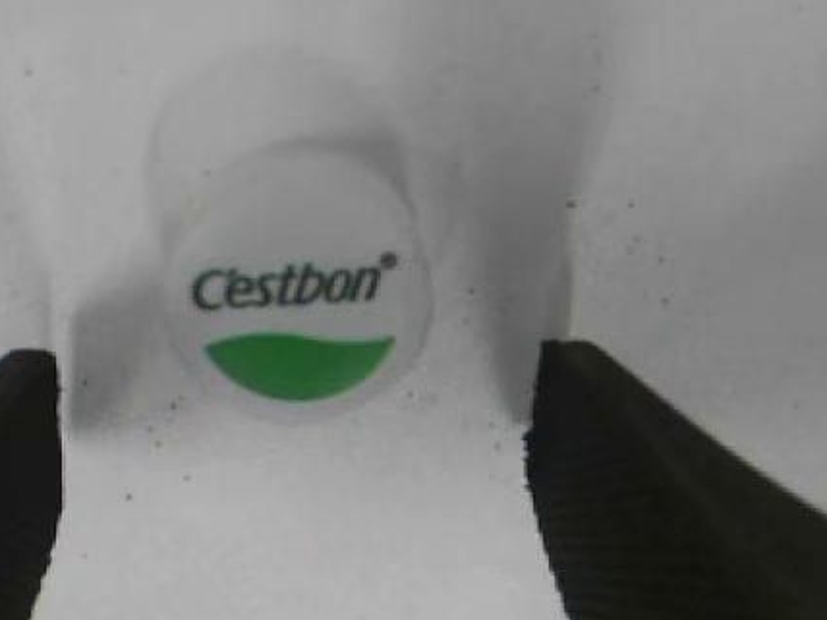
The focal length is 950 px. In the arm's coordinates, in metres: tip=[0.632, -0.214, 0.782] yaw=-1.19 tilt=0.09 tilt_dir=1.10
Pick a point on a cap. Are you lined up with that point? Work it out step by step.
Cap: pixel (288, 292)
Going straight down, the gripper lands at: (299, 418)
Gap right in the picture ~ -0.001 m
Gap up in the picture ~ 0.025 m
Picture right, in the arm's axes = (cos(yaw), sin(yaw)) = (cos(-1.19), sin(-1.19)) = (0.372, -0.928)
Picture up, in the arm's axes = (-sin(yaw), cos(yaw)) = (0.928, 0.372)
Move = gap right * picture right + gap up * picture up = -0.001 * (0.372, -0.928) + 0.025 * (0.928, 0.372) = (0.023, 0.010) m
New position = tip + move = (0.632, -0.214) + (0.023, 0.010) = (0.655, -0.204) m
Length of the move = sqrt(0.023**2 + 0.010**2) = 0.025 m
Lined up (within 0.02 m)? 0.025 >= 0.02, so no
